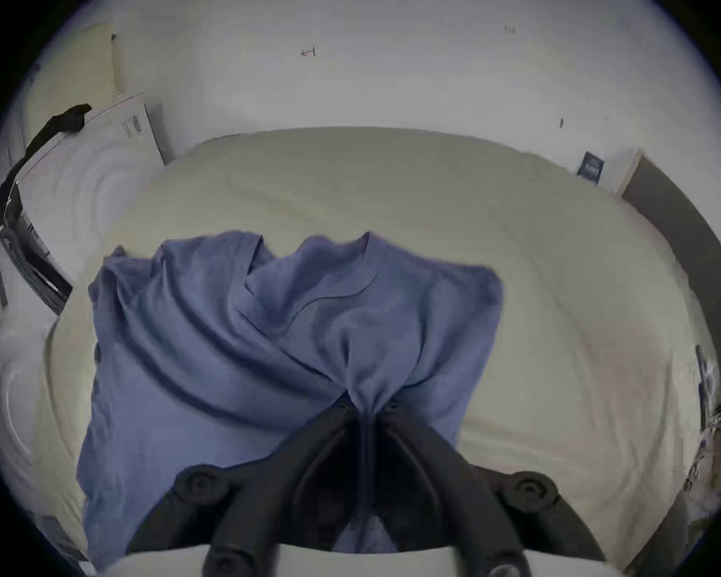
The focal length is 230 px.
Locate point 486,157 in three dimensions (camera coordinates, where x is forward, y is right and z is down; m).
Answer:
(0.481, 0.324, -0.350)

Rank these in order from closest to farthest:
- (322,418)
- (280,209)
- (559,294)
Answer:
1. (322,418)
2. (559,294)
3. (280,209)

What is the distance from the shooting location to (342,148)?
0.445 meters

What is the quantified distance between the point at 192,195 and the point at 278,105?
20.53 inches

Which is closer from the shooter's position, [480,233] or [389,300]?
[389,300]

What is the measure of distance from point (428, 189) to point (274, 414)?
35.1 centimetres

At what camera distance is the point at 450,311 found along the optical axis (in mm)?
178

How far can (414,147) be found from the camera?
18.39 inches

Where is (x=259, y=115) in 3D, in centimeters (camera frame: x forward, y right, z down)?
(61.6, -36.3, -61.3)

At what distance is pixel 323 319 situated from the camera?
178 mm

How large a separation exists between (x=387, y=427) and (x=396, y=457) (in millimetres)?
13

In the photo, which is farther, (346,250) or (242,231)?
(242,231)

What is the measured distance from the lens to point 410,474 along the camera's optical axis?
0.194 feet

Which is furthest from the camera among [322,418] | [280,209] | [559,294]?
[280,209]

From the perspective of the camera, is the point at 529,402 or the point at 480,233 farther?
the point at 480,233

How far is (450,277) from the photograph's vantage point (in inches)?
7.82

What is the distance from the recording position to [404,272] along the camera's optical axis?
0.669 feet

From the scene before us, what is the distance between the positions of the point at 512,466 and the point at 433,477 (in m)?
0.143

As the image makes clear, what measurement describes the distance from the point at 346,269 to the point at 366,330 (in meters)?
0.063

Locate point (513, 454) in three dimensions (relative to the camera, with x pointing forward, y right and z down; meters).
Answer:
(0.120, 0.118, 0.129)

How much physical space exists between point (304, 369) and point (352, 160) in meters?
0.385

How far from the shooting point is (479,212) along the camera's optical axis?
299mm

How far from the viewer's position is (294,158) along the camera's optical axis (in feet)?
1.351
